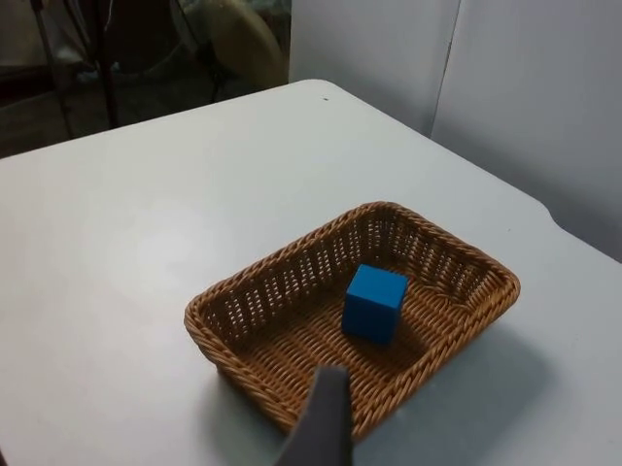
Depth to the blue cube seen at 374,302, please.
Roughly 55.8cm.

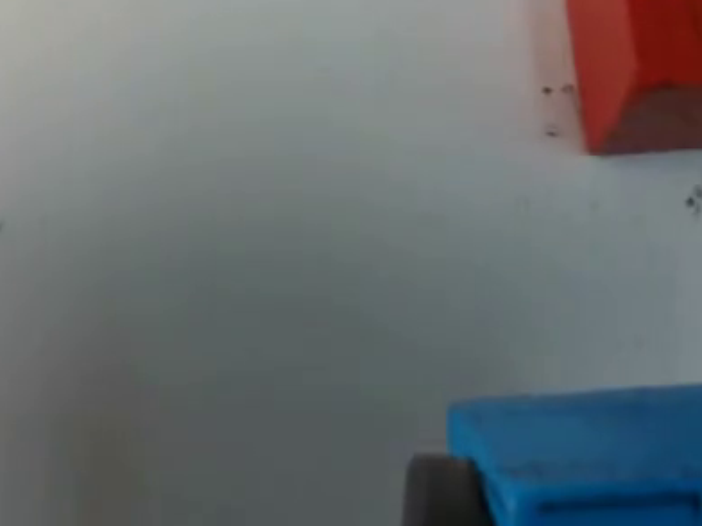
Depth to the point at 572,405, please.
Roughly 12.9cm.

